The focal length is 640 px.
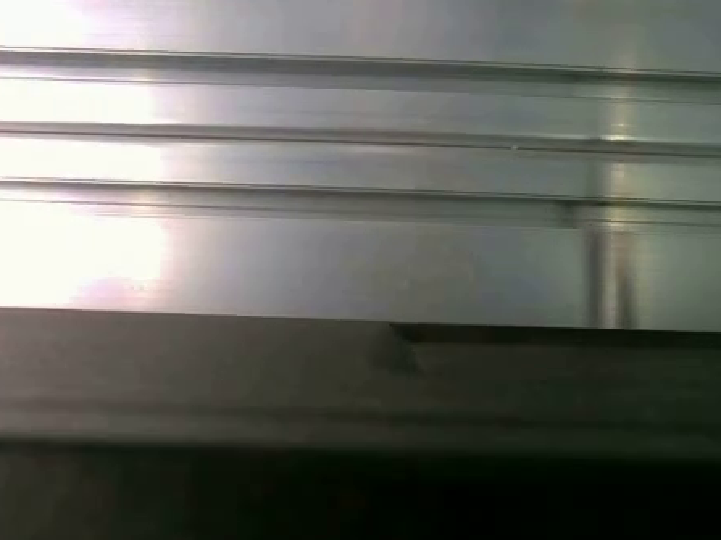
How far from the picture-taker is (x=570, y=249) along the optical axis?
199 millimetres

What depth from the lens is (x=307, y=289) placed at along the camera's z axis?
201 millimetres

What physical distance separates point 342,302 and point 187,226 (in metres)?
0.05

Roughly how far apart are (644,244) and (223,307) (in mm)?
134

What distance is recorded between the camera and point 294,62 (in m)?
0.20

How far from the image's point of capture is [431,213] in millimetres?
201

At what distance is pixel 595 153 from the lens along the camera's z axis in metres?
0.20

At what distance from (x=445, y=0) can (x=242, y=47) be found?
6.4cm

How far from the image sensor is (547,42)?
195mm

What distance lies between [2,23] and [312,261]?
0.12 meters

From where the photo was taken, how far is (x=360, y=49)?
0.649ft

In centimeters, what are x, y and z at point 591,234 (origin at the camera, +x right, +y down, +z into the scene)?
(7.3, -1.1, 20.0)

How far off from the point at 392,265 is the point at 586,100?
0.08 m

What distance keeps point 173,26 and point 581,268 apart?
0.15m

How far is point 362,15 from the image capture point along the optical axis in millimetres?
198

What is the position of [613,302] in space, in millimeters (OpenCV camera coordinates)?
(80, 10, 198)

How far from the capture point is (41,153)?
20.3 cm

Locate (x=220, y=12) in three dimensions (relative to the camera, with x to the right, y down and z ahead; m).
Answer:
(-0.043, -0.079, 0.200)
